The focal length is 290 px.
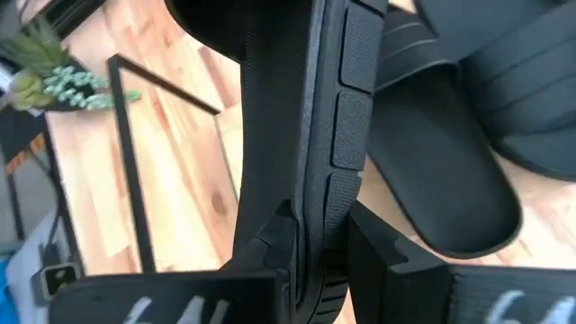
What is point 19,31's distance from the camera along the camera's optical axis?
0.40 metres

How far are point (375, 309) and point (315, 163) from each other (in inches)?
1.65

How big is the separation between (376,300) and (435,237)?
183 mm

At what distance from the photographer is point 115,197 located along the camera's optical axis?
0.44 meters

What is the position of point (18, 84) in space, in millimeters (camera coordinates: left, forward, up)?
(417, 437, 118)

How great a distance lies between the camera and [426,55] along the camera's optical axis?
212 mm

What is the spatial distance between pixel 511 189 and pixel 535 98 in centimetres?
6.9

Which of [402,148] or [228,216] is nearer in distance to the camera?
[402,148]

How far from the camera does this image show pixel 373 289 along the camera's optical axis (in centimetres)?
6.7

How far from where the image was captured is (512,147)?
0.756ft

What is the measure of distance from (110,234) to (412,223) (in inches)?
16.73

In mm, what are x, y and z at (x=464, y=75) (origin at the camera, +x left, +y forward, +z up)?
(-140, 239, 72)

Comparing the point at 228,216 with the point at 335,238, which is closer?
the point at 335,238

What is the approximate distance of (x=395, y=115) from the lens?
249 mm

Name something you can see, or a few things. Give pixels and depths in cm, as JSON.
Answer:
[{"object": "slide", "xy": [450, 181], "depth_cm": 22.6}]

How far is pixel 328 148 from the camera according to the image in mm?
90

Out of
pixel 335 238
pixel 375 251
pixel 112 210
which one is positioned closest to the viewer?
pixel 375 251

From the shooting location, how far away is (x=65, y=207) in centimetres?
47.5
